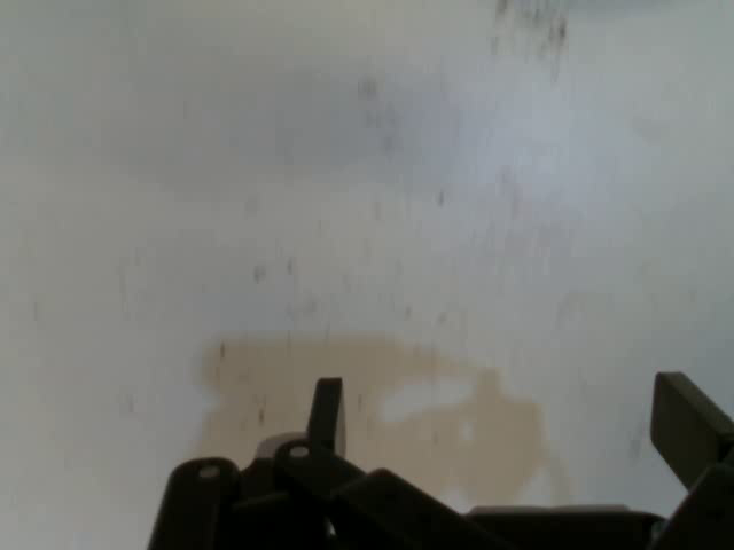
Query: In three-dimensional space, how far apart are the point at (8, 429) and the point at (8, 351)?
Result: Around 1.5 in.
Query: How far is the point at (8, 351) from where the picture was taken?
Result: Around 13.0 in.
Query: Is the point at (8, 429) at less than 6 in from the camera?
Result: No.
